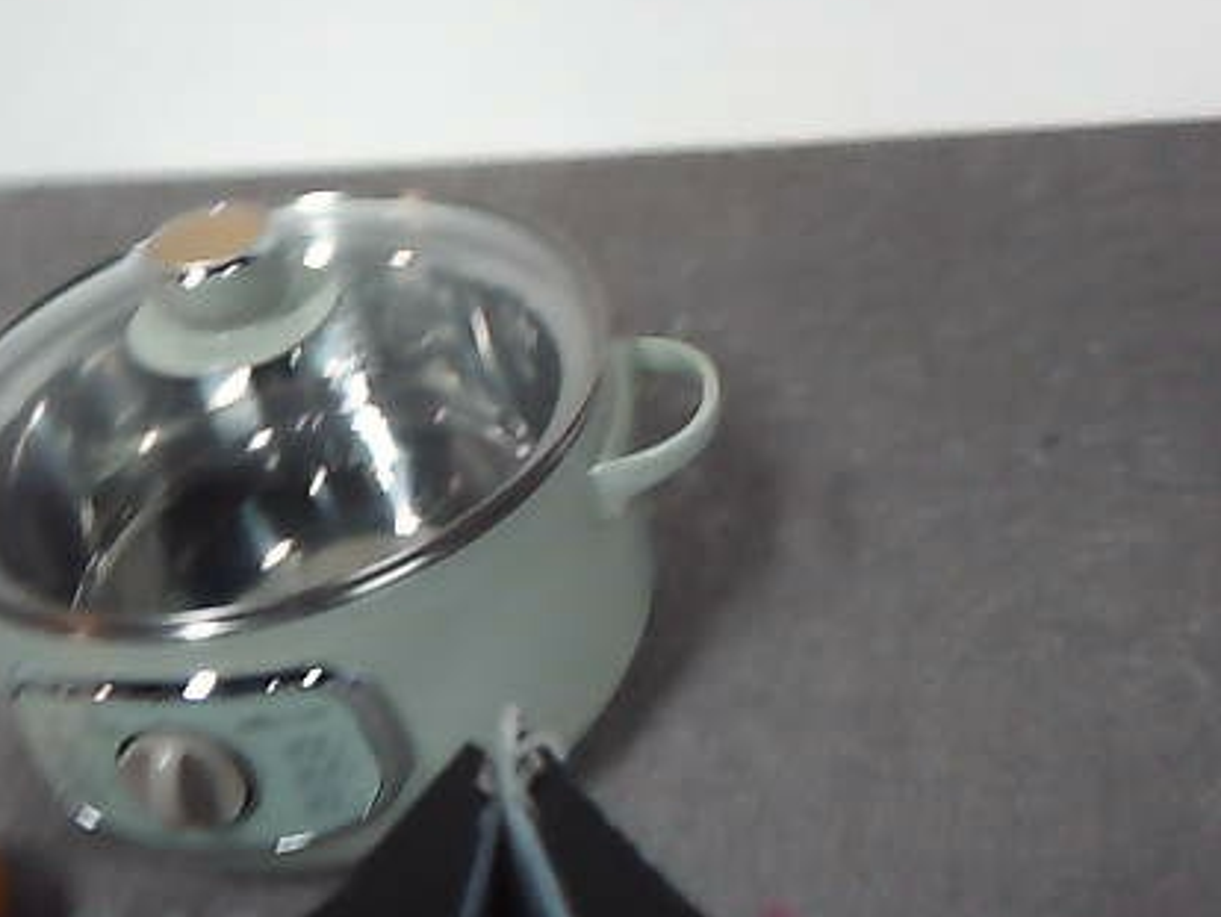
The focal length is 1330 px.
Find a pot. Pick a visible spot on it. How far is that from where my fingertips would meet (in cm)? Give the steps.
Where the fingertips would meet: pixel (514, 771), depth: about 13.4 cm
Pot: pixel (272, 505), depth: about 55.8 cm
Forward = object depth - fingertip depth = 55.8 - 13.4 = 42.4 cm
Right of the fingertips: about -10.2 cm
Down from the fingertips: about -3.0 cm
Straight-line distance = sqrt(forward^2 + right^2 + down^2) = sqrt(42.4^2 + (-10.2)^2 + (-3.0)^2) = 43.7 cm
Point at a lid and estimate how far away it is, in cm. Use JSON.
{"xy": [319, 417], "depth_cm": 53.8}
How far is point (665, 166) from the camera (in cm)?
78.9
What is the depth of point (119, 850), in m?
0.482
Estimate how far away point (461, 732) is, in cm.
40.8
